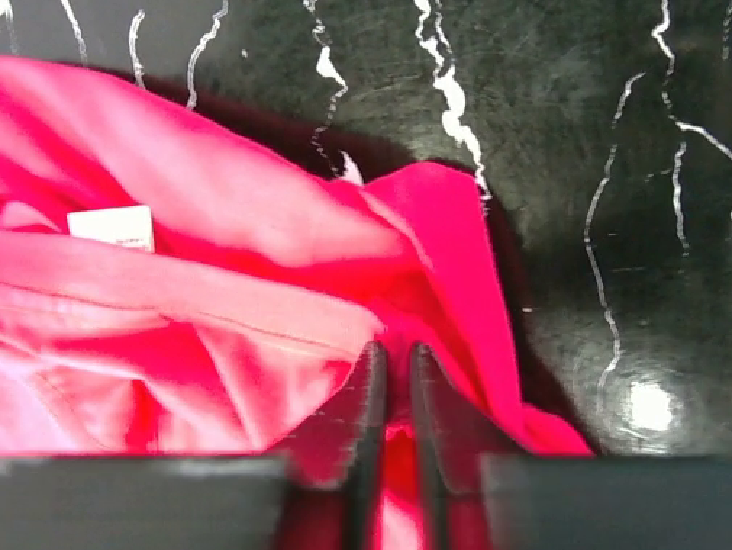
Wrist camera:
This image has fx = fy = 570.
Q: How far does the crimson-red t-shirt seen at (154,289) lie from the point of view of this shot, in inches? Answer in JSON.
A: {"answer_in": 6.9}
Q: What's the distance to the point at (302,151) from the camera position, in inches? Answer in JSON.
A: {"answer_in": 7.4}
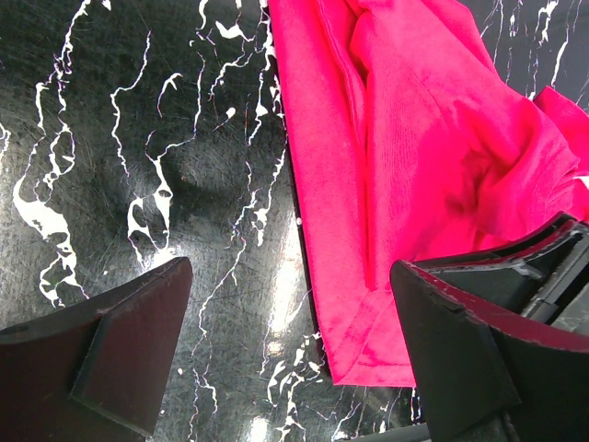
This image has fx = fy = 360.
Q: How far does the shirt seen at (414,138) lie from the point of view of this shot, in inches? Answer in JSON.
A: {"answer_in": 10.9}
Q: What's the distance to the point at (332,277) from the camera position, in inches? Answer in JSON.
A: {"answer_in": 11.0}
